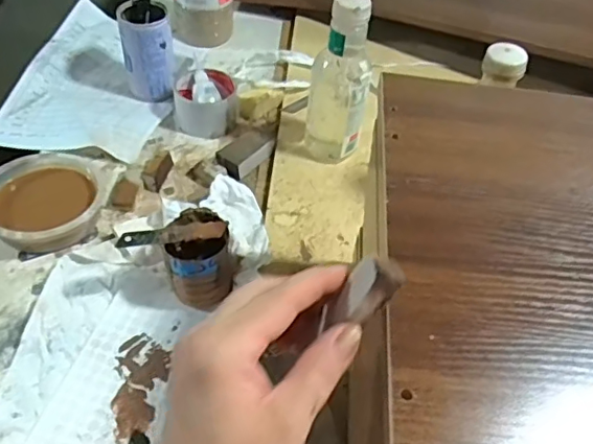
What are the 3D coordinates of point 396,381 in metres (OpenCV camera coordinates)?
(0.047, 0.074, 0.271)

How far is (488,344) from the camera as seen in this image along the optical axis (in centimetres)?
28.8

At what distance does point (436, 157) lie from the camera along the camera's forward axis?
38.5 cm

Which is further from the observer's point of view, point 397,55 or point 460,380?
point 397,55

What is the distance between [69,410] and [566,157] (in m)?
0.449

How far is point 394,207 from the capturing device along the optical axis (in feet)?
1.144

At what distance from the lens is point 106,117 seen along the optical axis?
0.777m

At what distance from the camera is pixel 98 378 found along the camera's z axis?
21.02 inches

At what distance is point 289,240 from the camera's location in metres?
0.645

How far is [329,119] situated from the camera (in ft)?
2.344

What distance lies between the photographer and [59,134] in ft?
2.479

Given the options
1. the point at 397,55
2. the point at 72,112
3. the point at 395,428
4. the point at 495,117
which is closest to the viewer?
the point at 395,428

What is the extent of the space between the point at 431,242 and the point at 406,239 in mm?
15

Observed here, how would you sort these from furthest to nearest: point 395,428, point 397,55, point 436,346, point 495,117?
point 397,55
point 495,117
point 436,346
point 395,428

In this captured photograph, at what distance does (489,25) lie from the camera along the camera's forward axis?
93.3 cm

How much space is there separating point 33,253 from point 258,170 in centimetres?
27.3

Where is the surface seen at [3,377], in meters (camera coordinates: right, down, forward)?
(-0.260, 0.139, 0.535)

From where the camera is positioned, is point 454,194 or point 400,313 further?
point 454,194

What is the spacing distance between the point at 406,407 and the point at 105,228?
484 millimetres

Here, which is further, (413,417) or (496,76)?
(496,76)

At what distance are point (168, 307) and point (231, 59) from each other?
45.7 centimetres

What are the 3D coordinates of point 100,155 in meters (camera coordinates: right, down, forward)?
(-0.240, -0.082, 0.734)

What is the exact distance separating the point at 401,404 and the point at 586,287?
0.442 feet
